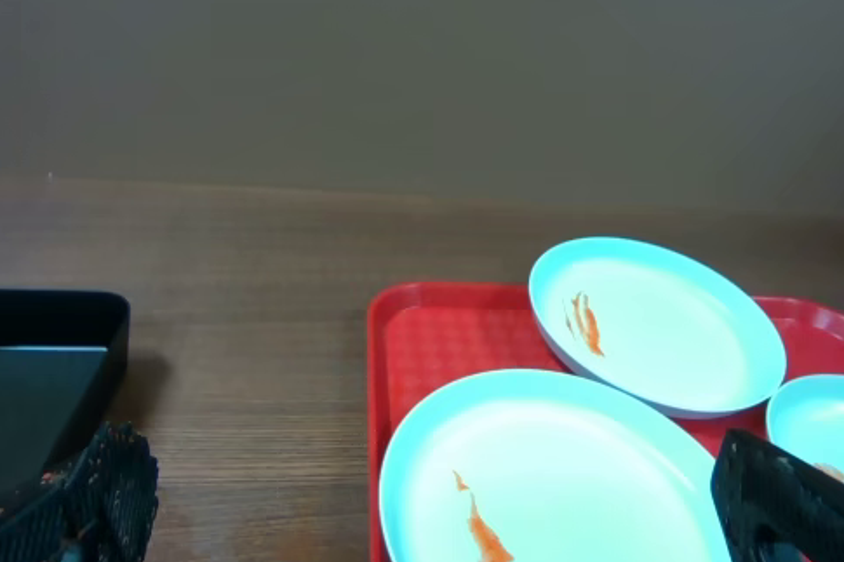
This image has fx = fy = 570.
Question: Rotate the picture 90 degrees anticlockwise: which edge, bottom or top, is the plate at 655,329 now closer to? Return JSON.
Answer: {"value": "top"}

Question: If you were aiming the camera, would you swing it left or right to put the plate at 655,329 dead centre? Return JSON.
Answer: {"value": "right"}

